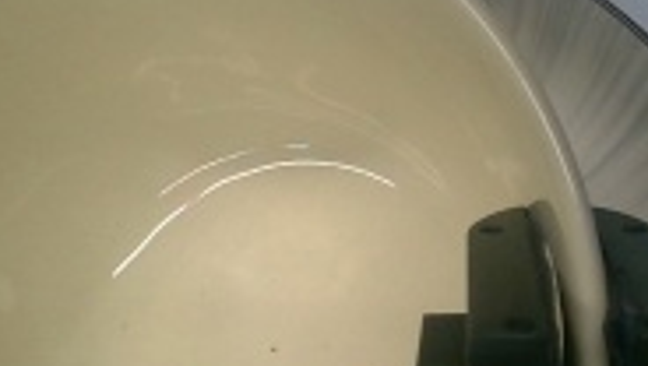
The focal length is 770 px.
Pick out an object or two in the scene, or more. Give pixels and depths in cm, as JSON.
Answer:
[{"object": "bowl", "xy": [153, 258], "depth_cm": 15.0}]

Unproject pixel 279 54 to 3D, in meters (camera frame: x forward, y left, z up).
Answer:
(0.115, 0.006, 0.018)

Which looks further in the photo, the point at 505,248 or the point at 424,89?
the point at 424,89

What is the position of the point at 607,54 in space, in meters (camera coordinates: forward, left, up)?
(0.129, -0.050, 0.023)

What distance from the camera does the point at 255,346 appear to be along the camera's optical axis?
0.467 ft

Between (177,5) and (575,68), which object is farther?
(575,68)

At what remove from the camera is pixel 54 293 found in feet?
0.486

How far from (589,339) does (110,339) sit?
0.100 metres

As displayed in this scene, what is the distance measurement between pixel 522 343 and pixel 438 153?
0.054 m

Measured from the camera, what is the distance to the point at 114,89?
125 mm

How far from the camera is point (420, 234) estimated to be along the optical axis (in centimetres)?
13.3

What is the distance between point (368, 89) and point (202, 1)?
0.026 metres

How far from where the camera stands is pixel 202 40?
11.4 centimetres

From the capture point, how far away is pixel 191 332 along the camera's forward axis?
5.74 inches

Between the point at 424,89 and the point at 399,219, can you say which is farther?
the point at 399,219

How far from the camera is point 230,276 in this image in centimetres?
14.7

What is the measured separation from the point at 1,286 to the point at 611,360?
10.6 cm

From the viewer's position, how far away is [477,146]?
104mm
